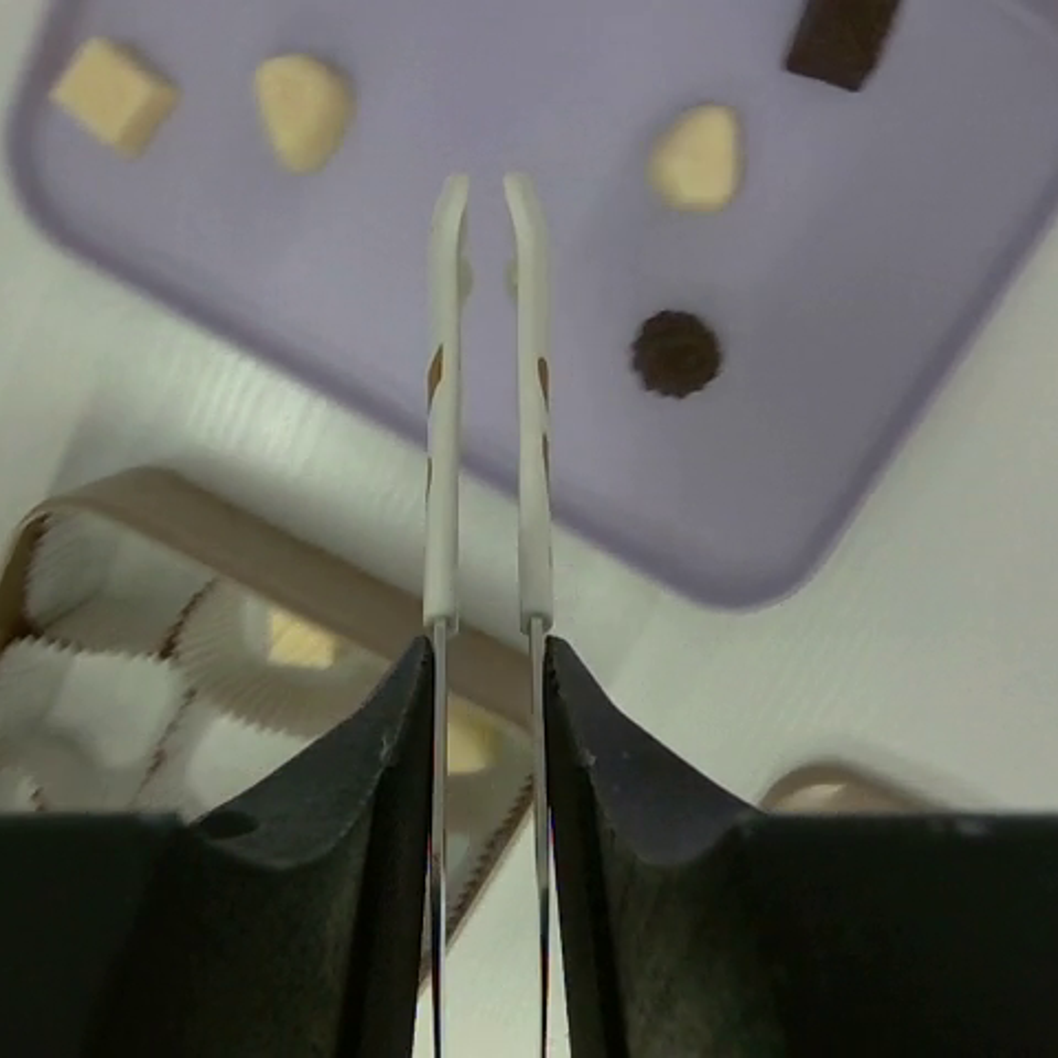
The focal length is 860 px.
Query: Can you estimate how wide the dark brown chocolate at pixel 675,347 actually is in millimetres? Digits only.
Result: 29
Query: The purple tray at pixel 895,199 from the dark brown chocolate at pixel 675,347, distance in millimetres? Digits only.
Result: 88
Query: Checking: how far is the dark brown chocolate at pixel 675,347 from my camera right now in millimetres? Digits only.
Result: 280
